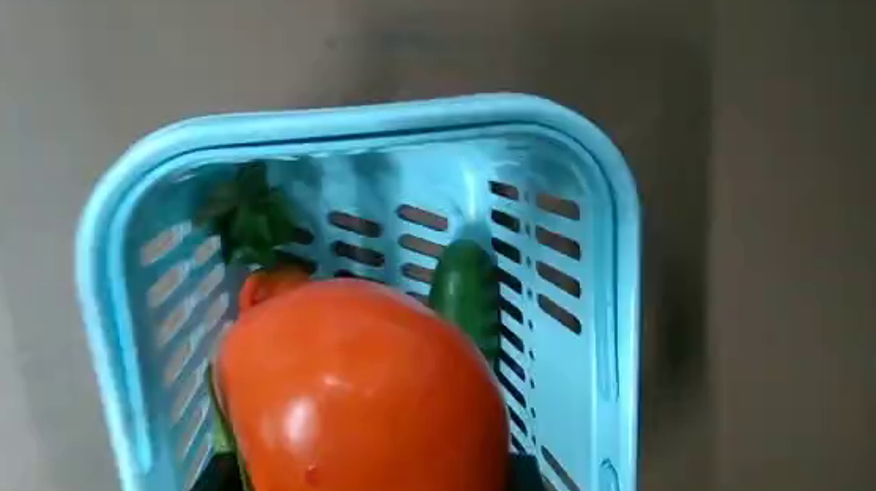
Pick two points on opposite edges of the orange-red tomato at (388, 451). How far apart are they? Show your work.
Physical size: about 5.9 cm
Edge pixels: (247, 476), (506, 431)
Size in pixels = sqrt((506 - 247)^2 + (476 - 431)^2) = 263 px
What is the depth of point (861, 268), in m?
0.42
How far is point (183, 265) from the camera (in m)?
0.27
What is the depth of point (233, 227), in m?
0.33
